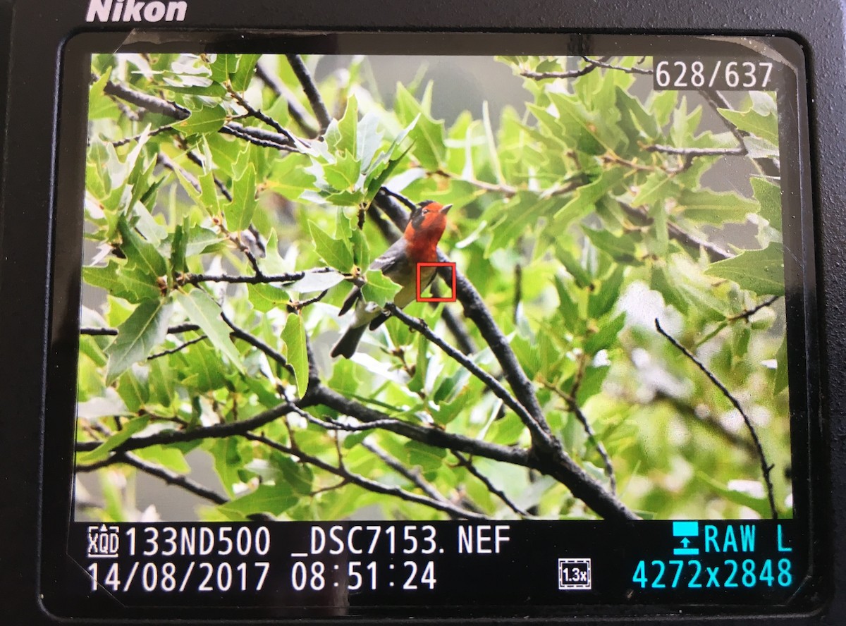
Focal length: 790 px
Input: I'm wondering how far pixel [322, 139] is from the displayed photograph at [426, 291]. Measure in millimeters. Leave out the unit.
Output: 17
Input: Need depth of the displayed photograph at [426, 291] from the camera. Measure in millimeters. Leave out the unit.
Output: 73
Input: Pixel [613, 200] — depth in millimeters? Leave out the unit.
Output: 74
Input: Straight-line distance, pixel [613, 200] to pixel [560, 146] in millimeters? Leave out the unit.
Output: 7
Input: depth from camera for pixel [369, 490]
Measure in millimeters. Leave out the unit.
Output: 72
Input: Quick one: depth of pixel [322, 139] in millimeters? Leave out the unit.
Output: 73
